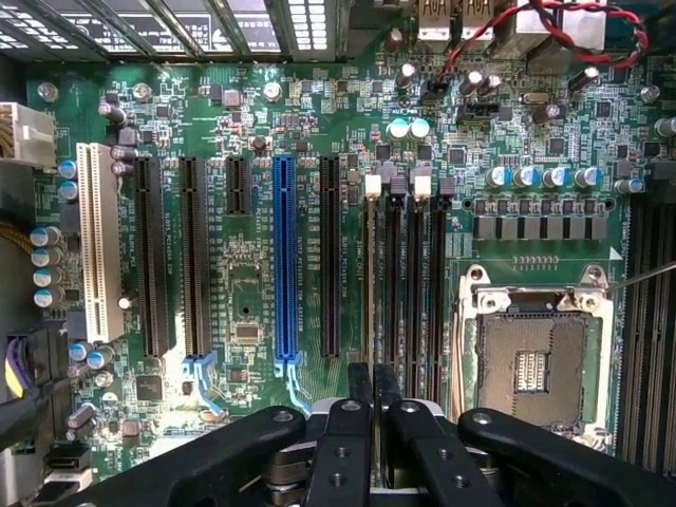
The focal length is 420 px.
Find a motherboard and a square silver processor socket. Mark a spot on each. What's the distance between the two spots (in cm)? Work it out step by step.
Motherboard: pixel (244, 307), depth ≈ 19.2 cm
Square silver processor socket: pixel (529, 364), depth ≈ 19.7 cm
Gap in the image plane ≈ 13.7 cm
Depth gap = 19.7 - 19.2 = 0.5 cm
Straight-line distance = √(gap in the image plane² + depth gap²) = √(13.7² + 0.5²) = 13.7 cm
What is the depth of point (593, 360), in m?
0.20
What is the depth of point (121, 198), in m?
0.18
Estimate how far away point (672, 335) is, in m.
0.19
